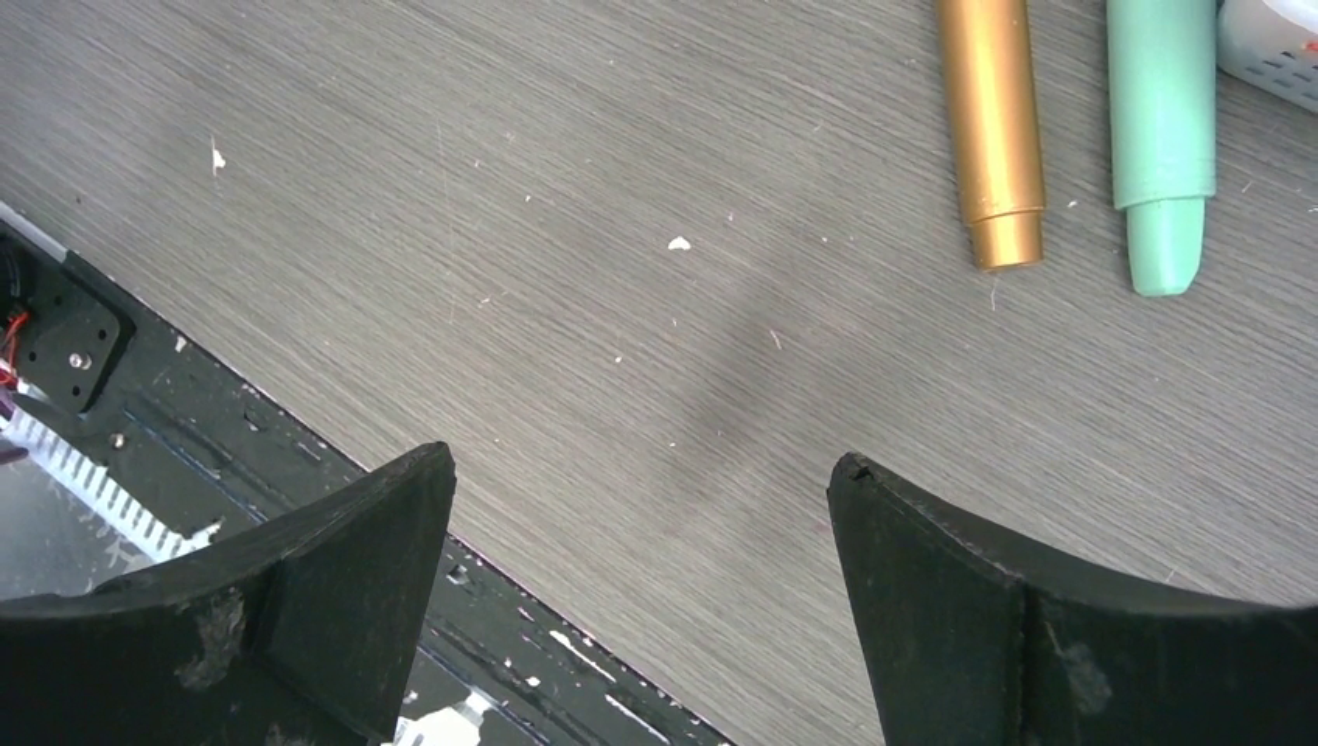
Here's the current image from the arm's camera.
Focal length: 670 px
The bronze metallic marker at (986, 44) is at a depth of 10 inches.
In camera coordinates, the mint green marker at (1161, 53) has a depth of 10 inches.
